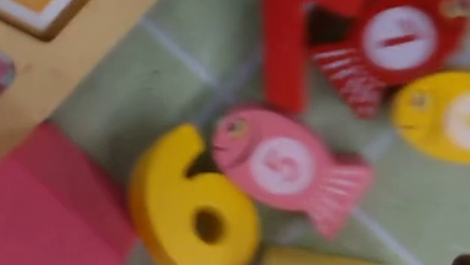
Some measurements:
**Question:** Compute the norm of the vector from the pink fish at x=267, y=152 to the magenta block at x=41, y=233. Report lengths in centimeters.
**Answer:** About 5.7 cm

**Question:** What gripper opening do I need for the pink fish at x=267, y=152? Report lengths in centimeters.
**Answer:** About 2.2 cm

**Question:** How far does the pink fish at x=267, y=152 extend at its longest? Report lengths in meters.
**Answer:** About 0.040 m

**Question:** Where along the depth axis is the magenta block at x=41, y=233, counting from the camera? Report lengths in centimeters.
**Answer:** About 17.4 cm

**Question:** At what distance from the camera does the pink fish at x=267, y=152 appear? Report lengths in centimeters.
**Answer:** About 18.4 cm

